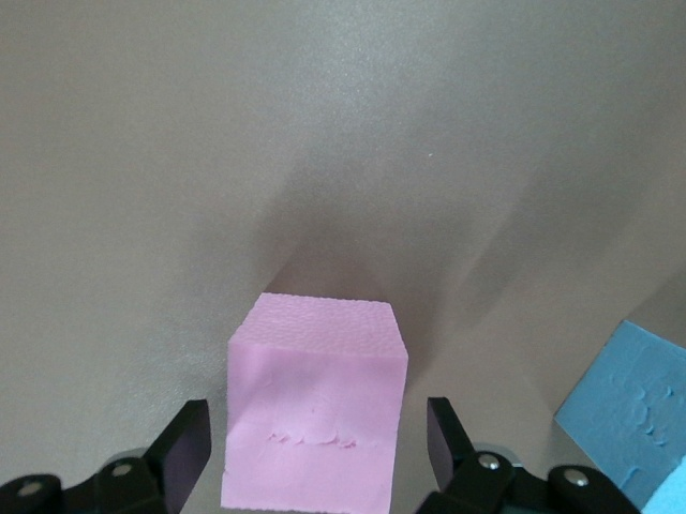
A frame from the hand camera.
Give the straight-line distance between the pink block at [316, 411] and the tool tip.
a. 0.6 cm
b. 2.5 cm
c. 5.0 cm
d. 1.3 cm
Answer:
b
